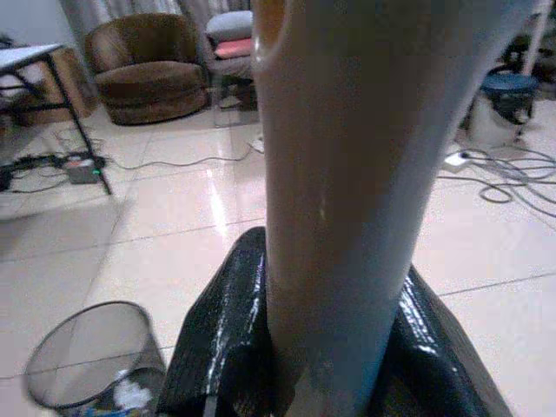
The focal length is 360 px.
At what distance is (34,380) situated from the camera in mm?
672

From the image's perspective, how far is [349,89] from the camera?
0.057 metres

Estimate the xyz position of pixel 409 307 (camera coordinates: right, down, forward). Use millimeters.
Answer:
(25, 19, 69)

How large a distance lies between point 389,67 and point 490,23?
0.017m

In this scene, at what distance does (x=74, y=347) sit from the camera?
754 mm

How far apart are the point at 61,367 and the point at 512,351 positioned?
40.47 inches

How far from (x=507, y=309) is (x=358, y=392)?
3.568 ft

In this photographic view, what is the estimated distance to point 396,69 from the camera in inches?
2.15

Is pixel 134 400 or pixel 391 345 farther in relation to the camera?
pixel 134 400

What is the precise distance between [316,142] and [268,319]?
32mm

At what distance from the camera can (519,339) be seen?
877mm

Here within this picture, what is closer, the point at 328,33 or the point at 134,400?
the point at 328,33

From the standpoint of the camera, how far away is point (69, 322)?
0.727 metres

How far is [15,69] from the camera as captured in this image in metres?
1.081

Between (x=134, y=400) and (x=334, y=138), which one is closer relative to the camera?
(x=334, y=138)

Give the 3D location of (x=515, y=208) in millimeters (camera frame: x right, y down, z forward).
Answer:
(846, -1, 1278)

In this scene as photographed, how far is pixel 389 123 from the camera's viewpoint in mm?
59

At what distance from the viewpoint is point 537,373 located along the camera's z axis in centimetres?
81.2

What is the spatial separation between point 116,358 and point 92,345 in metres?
0.073

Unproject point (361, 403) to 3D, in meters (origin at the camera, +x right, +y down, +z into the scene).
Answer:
(0.018, 0.043, 0.078)
